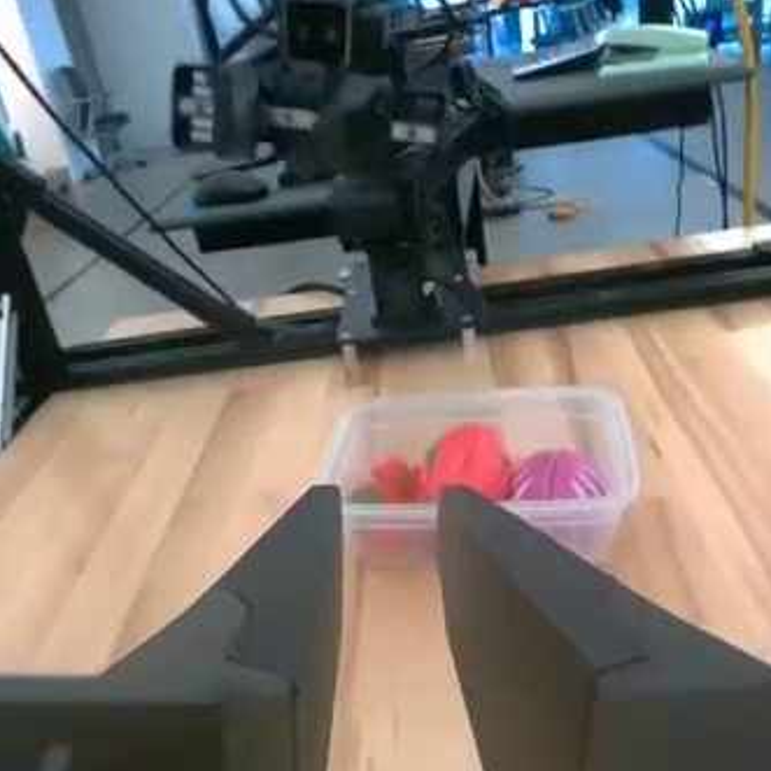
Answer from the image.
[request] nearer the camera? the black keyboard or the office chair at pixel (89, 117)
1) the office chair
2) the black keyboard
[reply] 2
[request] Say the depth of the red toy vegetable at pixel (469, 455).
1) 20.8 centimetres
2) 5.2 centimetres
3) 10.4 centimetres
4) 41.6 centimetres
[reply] 4
